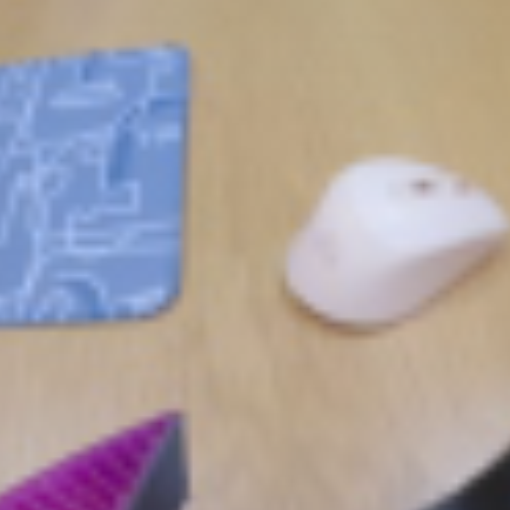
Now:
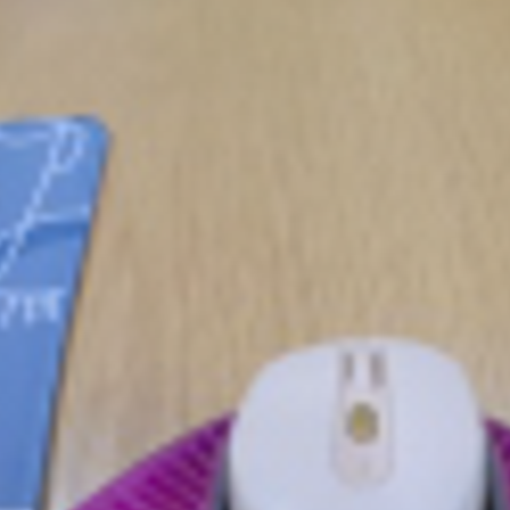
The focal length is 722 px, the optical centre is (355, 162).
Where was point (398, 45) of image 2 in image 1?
[365, 3]
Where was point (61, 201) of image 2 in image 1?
[168, 86]
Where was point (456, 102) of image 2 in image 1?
[402, 33]
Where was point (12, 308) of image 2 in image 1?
[147, 138]
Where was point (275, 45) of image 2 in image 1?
[286, 5]
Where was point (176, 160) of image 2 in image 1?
[234, 66]
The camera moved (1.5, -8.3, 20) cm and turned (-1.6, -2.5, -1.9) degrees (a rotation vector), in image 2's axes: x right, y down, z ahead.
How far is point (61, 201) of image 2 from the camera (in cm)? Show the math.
Match in image 1: (168, 86)
Lens distortion: too large to triangulate
Depth ≈ 27.4 cm
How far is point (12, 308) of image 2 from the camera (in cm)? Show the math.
Match in image 1: (147, 138)
Lens distortion: too large to triangulate
Depth ≈ 23.3 cm
